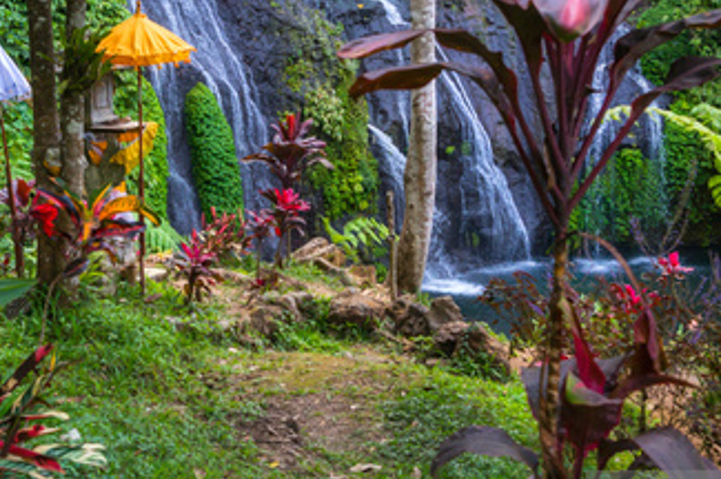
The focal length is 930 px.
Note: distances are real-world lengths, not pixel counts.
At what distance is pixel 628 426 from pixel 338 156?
8.10 meters

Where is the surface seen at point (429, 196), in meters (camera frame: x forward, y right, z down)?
(7.24, 0.51, -0.34)

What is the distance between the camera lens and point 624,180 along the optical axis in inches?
594

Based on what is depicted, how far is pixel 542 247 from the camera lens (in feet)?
47.6

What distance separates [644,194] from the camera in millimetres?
15066

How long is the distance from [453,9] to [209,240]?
350 inches

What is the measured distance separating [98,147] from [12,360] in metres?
2.39

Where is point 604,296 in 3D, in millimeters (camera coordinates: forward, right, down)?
(6564, 1622, 376)

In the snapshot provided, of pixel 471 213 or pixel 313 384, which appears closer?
pixel 313 384

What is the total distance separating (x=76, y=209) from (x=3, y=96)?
86cm

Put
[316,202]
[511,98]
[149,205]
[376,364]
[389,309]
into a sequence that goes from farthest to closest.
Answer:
[316,202] > [149,205] > [389,309] > [376,364] > [511,98]

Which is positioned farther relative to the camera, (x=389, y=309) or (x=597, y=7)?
(x=389, y=309)

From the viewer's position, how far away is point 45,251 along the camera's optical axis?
16.1ft

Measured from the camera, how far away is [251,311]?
6.39 m

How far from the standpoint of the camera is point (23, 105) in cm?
877

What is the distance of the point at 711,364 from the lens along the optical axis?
5.03 m

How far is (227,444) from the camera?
13.7 ft

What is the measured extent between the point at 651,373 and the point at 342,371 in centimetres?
360

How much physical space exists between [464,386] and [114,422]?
7.08 feet

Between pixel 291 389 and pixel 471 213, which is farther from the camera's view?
pixel 471 213

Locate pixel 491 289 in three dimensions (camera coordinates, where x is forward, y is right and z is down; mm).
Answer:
(6595, 882, 340)

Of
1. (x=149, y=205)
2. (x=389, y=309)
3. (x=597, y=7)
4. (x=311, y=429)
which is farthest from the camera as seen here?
(x=149, y=205)

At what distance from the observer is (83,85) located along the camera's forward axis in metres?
5.02
